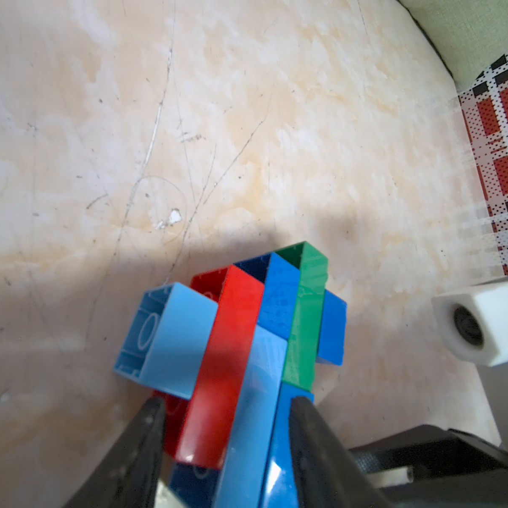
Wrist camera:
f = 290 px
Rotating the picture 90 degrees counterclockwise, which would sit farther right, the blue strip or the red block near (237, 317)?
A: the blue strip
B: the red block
A
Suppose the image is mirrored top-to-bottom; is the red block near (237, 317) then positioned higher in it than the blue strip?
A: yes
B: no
B
